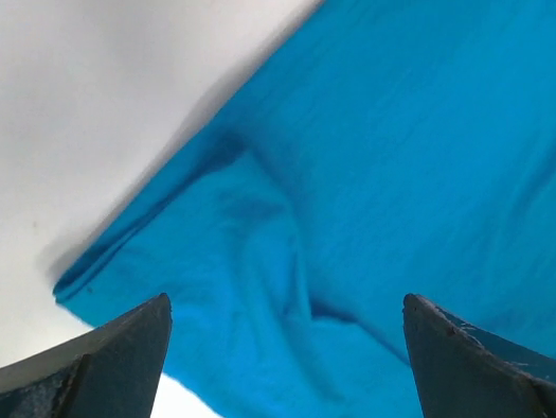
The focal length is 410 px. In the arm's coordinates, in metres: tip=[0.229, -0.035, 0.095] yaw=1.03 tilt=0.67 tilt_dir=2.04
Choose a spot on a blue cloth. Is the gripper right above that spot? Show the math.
Blue cloth: at (414, 149)
Going straight down, the gripper lands at: (226, 244)
Gap right in the picture ≈ 0.117 m
Gap up in the picture ≈ 0.044 m
Picture right, in the arm's axes = (cos(yaw), sin(yaw)) = (cos(1.03), sin(1.03)) = (0.515, 0.857)
Picture up, in the arm's axes = (-sin(yaw), cos(yaw)) = (-0.857, 0.515)
Move = gap right * picture right + gap up * picture up = 0.117 * (0.515, 0.857) + 0.044 * (-0.857, 0.515) = (0.023, 0.123) m
Goal = tip + move = (0.229, -0.035) + (0.023, 0.123) = (0.252, 0.088) m
Length of the move = sqrt(0.023^2 + 0.123^2) = 0.125 m
Lined up (within 0.02 m)? 0.125 >= 0.02, so no
